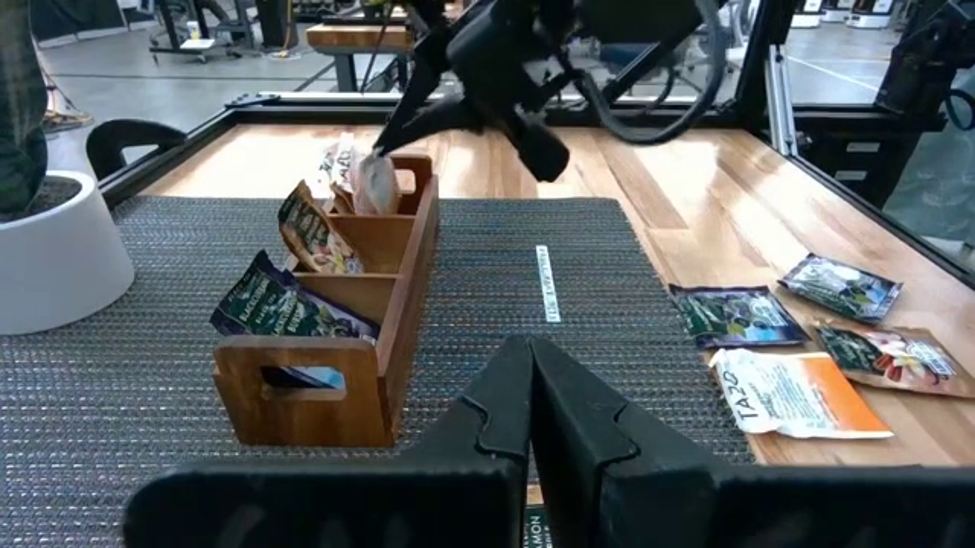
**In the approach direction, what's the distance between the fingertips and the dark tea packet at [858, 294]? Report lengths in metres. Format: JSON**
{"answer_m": 0.237}

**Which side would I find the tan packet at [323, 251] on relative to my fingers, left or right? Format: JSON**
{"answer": "left"}

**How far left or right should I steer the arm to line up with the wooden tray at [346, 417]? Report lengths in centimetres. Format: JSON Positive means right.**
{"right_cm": -8.0}

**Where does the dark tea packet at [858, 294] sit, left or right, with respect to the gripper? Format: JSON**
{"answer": "right"}

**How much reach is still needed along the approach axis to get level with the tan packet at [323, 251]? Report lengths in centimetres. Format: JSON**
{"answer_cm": 20.4}

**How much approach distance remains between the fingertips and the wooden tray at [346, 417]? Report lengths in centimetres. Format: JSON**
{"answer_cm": 10.2}

